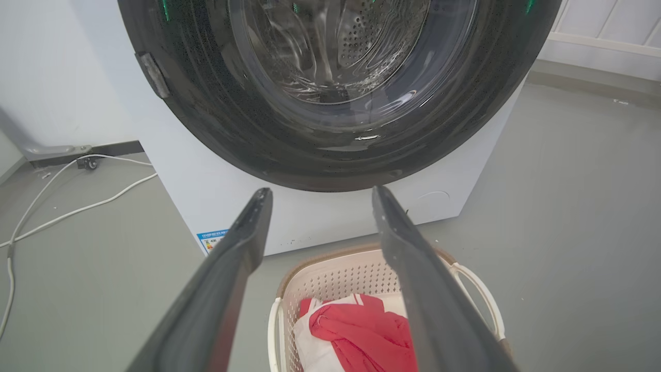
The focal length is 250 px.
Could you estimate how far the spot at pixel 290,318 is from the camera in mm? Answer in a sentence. The spot at pixel 290,318 lies at roughly 423 millimetres from the camera.
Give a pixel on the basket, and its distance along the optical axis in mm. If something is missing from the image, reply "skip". 340,274, 460 millimetres
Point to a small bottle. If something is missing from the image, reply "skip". skip
